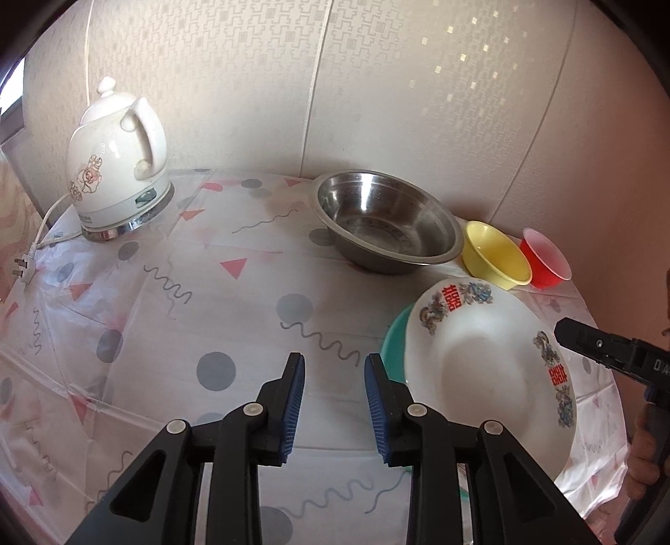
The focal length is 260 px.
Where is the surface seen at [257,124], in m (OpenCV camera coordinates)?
(-0.109, -0.241, 0.301)

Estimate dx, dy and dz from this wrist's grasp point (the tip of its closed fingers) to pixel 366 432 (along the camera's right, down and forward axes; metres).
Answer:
(0.023, 0.063, 0.030)

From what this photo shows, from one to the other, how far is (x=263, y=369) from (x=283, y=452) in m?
0.118

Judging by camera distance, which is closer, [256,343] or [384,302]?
[256,343]

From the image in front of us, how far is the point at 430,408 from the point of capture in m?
0.077

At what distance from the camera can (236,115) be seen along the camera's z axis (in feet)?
0.934

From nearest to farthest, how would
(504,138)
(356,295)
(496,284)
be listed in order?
(356,295), (496,284), (504,138)

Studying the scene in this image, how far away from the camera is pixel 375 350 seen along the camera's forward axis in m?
0.205

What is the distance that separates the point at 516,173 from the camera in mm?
361

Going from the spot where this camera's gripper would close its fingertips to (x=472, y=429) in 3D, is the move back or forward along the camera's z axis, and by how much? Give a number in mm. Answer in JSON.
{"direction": "back", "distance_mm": 62}

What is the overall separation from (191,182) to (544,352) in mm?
493

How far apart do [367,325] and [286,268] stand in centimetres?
9.3

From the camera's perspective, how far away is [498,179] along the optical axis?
377 mm

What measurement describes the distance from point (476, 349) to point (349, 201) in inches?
8.80

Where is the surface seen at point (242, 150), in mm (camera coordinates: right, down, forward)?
(-138, -215, 330)

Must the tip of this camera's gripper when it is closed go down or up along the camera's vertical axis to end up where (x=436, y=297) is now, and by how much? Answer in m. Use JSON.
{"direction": "up", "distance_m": 0.031}

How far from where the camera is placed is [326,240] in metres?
0.281

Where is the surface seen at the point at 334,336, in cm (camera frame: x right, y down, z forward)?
(0.1, 3.5, 20.7)

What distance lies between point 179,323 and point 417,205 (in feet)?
0.979

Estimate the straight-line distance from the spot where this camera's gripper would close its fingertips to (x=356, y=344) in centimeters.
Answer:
7.7

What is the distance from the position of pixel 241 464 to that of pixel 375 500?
133mm

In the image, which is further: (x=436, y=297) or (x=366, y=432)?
(x=436, y=297)

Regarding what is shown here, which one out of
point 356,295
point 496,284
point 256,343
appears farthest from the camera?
point 496,284

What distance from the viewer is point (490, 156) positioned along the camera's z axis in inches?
13.47

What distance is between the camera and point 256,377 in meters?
0.172

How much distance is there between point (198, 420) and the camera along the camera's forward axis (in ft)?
0.466
